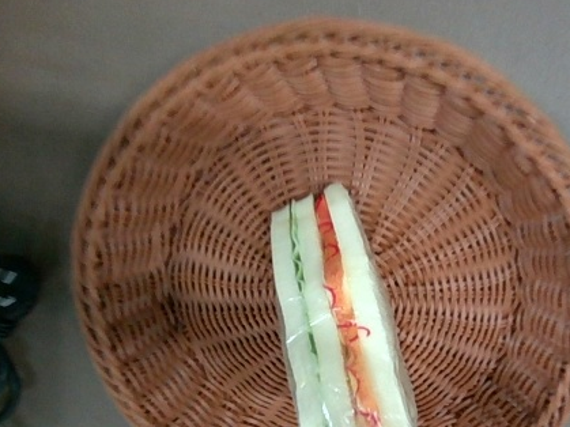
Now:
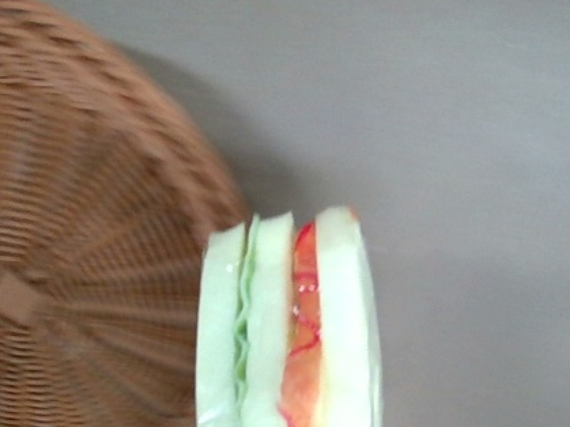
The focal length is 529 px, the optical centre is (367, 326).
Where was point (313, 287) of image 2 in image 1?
moved
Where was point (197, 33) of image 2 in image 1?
[522, 57]
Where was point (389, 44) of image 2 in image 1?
out of view
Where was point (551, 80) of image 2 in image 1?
out of view
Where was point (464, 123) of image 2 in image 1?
out of view
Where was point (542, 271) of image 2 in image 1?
out of view
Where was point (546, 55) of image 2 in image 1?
out of view
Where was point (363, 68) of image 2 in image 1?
out of view
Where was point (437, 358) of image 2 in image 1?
out of view
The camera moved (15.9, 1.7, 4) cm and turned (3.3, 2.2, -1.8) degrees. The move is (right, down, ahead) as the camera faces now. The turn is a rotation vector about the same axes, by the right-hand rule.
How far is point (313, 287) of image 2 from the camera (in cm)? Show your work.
Same point in image 1: it moved, so can't triangulate
Estimated depth ≈ 14.4 cm
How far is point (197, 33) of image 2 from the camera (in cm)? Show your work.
Same point in image 1: (522, 57)
Lens distortion: small
Without the rotation = (522, 57) rotated by (-3.3, -2.2, 1.8) degrees = (504, 101)
Disparity in x = 504 − 197 = 307 px
Pixels from centre = 504 − 367 = 137 px
Depth = (focal length × move right − pixels from centre × move ahead) ÷ disparity = (529 × 15.9 − 137 × 4) ÷ 307 = (8411.1 − 548) ÷ 307 = 7863.1 ÷ 307 = 25.6 cm
